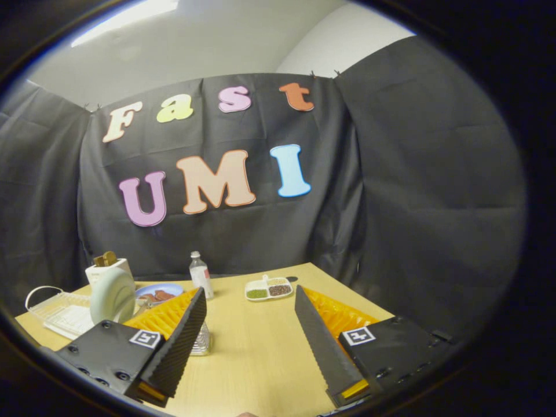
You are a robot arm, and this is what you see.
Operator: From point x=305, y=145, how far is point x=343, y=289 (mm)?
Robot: ~807 mm.
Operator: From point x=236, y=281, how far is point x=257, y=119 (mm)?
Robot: ~947 mm.
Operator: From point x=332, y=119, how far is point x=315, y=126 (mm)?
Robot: ~124 mm.
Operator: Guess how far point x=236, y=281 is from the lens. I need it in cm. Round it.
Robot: ~72 cm.
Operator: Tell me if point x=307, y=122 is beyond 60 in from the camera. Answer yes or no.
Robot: No.
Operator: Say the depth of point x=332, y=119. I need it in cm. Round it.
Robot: ~97 cm.
